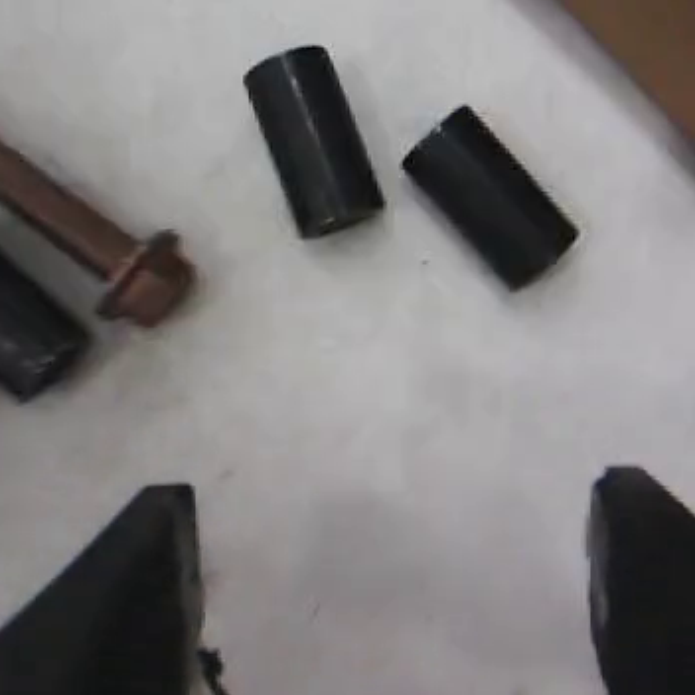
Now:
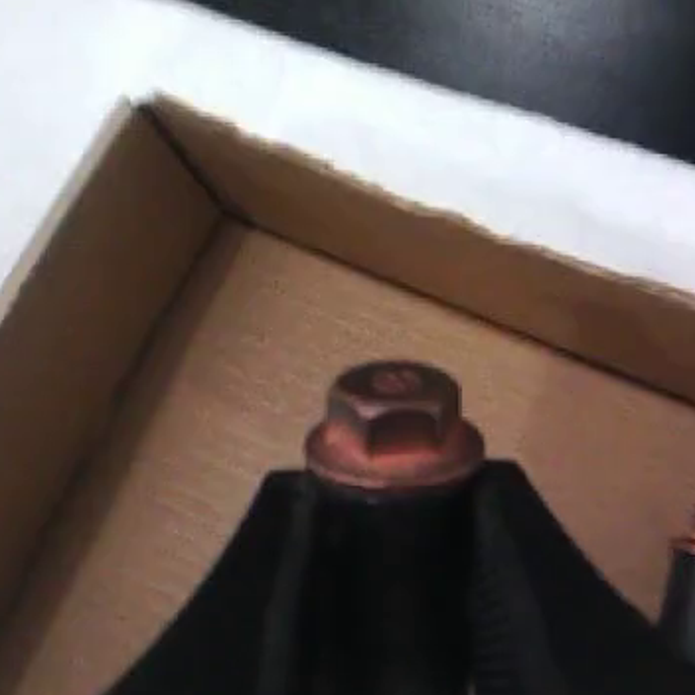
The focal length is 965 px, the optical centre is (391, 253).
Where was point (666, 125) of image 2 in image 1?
out of view
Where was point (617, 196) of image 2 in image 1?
out of view
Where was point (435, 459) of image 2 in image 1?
moved
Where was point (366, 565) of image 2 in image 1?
moved
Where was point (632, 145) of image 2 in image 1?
out of view
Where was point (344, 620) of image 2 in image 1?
moved
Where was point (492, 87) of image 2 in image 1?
out of view
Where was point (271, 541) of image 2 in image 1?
on the gripper
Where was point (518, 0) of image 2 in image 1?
out of view
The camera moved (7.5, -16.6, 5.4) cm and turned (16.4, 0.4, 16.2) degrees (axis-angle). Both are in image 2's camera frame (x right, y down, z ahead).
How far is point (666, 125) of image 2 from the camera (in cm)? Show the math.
Match in image 1: out of view, so can't triangulate
Depth ≈ 23.0 cm
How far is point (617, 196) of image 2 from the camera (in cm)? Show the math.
Match in image 1: out of view, so can't triangulate
Depth ≈ 22.2 cm
